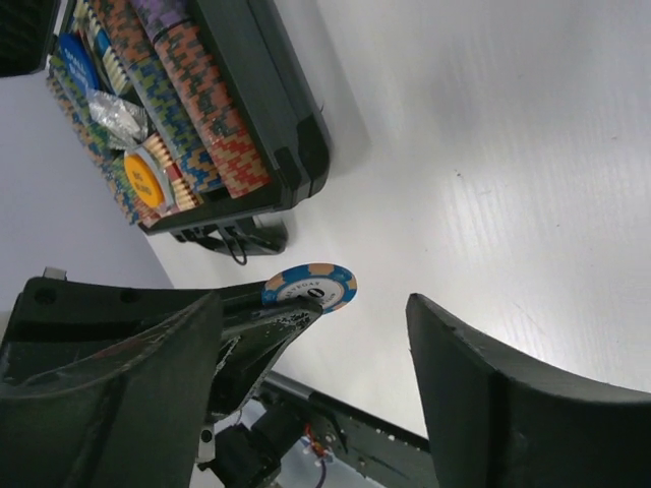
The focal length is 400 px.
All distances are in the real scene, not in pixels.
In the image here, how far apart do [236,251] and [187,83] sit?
0.20m

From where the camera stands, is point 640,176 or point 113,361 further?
point 640,176

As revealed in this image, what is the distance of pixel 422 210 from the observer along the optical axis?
253mm

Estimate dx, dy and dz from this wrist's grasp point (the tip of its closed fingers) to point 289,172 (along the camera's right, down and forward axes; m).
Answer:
(-0.019, -0.067, 0.098)

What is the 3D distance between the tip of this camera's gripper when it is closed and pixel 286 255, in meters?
0.25

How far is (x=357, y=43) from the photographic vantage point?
0.733ft

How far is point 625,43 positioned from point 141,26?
0.27 metres

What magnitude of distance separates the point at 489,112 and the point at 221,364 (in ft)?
0.57

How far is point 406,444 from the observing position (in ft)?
1.38

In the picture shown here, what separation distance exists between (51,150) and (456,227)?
0.68 meters

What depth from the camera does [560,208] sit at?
19.4cm

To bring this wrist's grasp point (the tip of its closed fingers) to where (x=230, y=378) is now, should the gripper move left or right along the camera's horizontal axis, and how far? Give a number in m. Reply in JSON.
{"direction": "left", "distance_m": 0.043}

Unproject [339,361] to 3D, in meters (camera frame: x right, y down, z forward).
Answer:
(0.015, 0.125, 0.436)

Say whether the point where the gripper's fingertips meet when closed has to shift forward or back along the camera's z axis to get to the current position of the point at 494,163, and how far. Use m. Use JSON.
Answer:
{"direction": "forward", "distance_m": 0.056}

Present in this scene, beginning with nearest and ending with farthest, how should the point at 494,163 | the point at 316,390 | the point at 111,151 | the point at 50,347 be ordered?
the point at 50,347
the point at 494,163
the point at 111,151
the point at 316,390

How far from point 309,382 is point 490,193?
387mm

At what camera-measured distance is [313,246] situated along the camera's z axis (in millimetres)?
355

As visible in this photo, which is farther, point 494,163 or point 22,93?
point 22,93

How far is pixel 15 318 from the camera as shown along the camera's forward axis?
0.16 m

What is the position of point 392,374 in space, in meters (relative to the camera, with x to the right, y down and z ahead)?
(0.063, 0.120, 0.376)

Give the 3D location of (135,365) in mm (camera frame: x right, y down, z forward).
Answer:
(-39, 24, 81)

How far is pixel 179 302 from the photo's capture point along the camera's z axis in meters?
0.17

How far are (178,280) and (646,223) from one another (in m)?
0.65

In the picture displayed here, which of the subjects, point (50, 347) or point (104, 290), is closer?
point (50, 347)

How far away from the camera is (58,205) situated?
2.147ft

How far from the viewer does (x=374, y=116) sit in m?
0.24

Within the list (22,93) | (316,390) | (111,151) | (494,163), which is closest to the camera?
(494,163)
